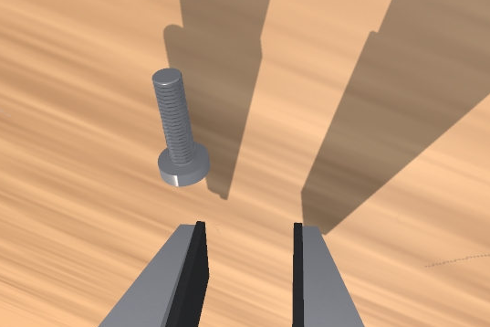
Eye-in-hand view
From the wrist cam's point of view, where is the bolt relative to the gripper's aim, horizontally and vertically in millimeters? 14 left; 33 up
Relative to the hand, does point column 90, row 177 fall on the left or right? left
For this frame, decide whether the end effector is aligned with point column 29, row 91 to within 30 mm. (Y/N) N.
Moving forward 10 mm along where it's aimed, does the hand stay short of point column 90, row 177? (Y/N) Y.
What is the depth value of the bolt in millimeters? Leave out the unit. 99
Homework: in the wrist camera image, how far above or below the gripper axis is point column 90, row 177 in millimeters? 7 up
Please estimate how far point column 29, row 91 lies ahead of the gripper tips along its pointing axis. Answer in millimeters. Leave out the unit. 18
